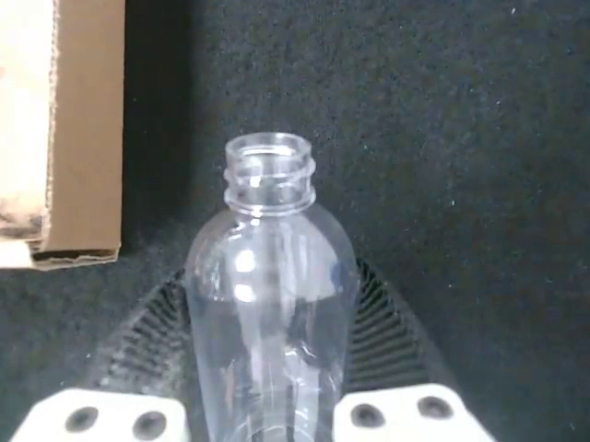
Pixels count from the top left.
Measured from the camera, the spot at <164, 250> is 6.3 inches away.
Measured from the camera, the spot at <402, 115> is 6.2 inches away.
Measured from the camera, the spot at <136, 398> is 3.1 inches away.
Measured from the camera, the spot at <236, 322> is 4.1 inches away.
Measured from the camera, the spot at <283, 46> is 6.3 inches away.
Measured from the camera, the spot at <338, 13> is 6.3 inches away.
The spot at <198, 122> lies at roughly 6.4 inches from the camera.
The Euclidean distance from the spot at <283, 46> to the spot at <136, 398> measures 5.2 inches.
